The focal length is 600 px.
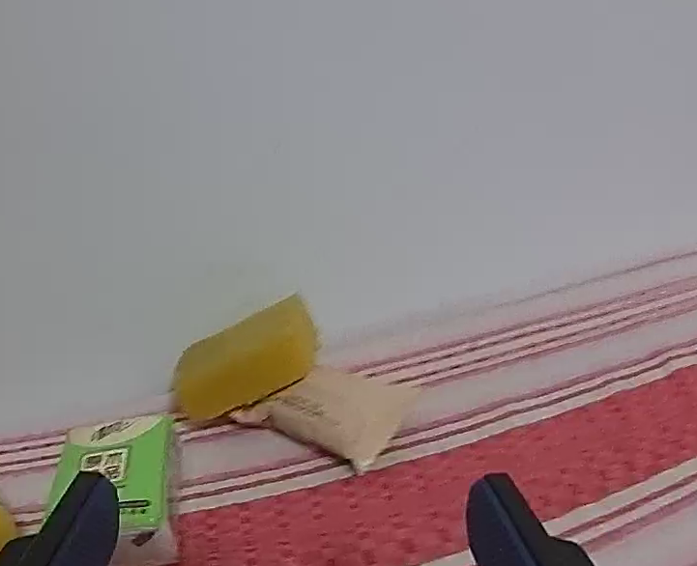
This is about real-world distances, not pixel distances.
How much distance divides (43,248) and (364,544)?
193mm

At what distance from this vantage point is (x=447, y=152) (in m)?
0.307

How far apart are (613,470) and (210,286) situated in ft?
0.664

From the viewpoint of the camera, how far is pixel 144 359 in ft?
0.965

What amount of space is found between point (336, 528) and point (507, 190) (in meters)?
0.212

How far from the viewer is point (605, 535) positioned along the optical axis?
180 millimetres

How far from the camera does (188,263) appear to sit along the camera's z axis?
0.928ft

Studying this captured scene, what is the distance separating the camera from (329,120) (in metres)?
0.278

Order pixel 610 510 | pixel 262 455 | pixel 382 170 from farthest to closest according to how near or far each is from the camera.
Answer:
pixel 382 170, pixel 262 455, pixel 610 510

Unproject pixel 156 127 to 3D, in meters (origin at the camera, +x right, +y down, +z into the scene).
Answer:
(-0.084, -0.070, 0.252)

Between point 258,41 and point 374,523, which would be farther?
point 258,41

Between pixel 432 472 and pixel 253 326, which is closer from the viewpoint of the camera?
pixel 432 472

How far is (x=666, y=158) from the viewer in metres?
0.368

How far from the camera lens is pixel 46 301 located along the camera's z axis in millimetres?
265

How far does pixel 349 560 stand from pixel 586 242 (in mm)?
265

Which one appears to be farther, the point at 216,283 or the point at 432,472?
the point at 216,283

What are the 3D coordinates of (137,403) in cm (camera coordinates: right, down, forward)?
(-11.1, 6.3, 30.0)

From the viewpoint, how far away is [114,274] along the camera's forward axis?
272 millimetres

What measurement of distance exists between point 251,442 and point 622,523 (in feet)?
0.498

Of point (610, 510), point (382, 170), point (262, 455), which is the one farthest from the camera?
point (382, 170)

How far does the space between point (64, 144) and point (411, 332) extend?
19.6 cm

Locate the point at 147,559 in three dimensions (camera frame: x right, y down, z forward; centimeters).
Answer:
(-7.0, 9.9, 19.0)

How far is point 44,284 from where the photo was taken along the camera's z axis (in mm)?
262
